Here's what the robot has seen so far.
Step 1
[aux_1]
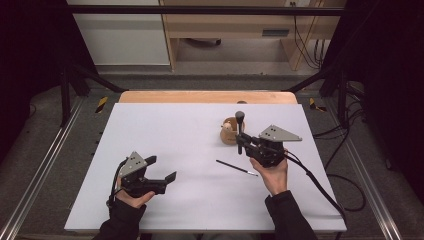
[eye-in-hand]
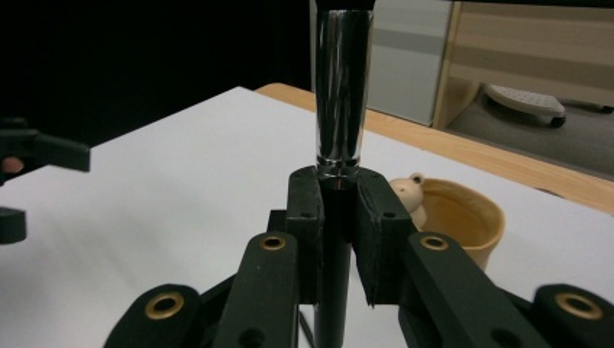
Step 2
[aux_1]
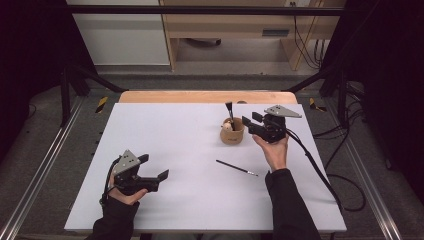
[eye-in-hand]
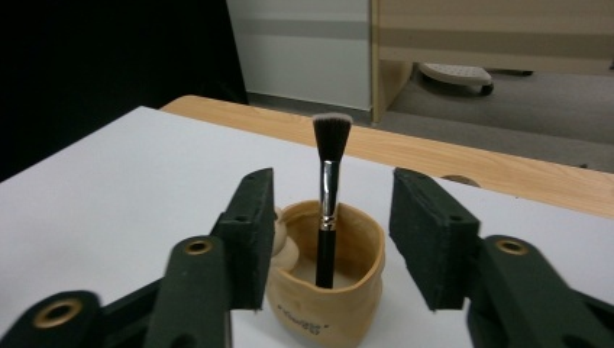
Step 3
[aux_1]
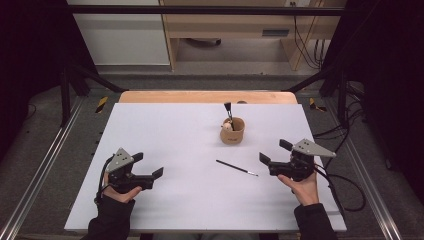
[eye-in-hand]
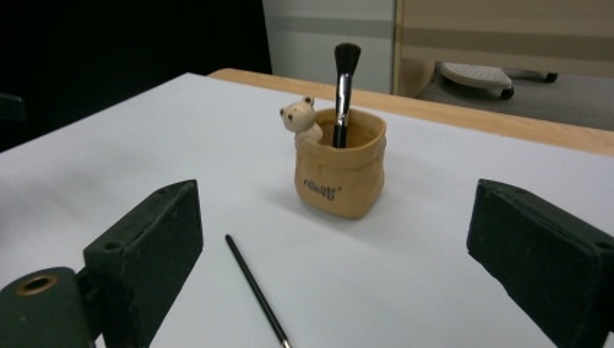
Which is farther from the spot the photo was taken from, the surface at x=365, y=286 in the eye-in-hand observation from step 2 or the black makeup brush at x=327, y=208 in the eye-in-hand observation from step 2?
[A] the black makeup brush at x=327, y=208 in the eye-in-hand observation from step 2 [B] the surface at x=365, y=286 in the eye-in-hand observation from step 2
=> A
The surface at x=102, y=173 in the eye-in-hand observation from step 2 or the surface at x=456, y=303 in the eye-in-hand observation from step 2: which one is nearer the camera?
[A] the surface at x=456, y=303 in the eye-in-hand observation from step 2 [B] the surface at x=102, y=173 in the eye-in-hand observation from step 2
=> A
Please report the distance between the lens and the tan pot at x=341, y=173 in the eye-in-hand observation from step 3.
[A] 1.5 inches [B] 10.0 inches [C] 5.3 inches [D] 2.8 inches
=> B
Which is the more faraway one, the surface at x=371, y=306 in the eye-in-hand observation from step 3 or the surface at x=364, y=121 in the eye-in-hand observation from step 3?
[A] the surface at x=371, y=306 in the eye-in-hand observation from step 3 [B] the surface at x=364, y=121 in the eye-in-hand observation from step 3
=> B
